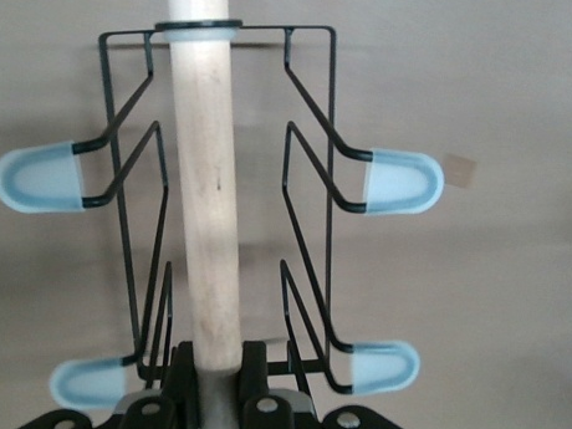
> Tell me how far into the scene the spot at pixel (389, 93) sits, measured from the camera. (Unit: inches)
~14.1 in
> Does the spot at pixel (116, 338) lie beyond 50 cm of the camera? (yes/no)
no
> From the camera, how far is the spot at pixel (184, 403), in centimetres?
~12.9 cm
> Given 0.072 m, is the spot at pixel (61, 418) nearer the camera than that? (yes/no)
no
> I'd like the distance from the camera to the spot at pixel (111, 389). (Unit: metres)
~0.155 m
